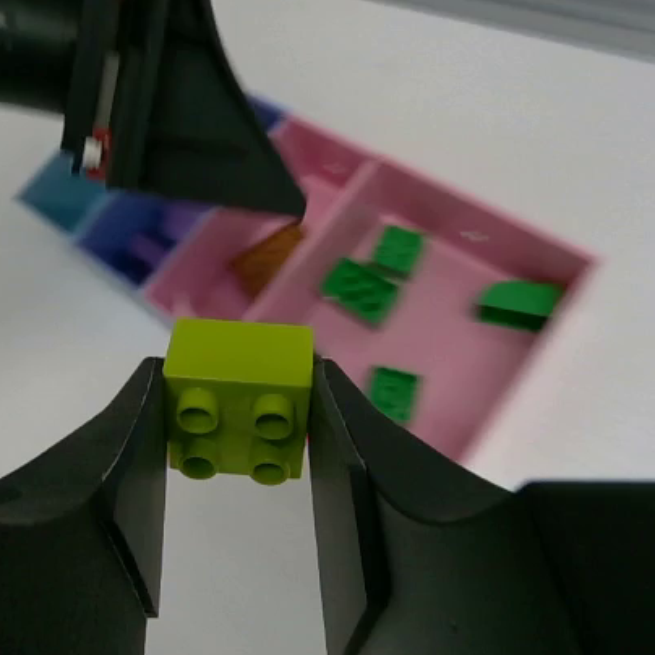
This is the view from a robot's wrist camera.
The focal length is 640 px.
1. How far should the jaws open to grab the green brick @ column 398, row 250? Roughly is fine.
3 cm
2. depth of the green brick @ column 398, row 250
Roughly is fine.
44 cm
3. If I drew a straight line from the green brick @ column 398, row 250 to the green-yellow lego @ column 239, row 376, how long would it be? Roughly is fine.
33 cm
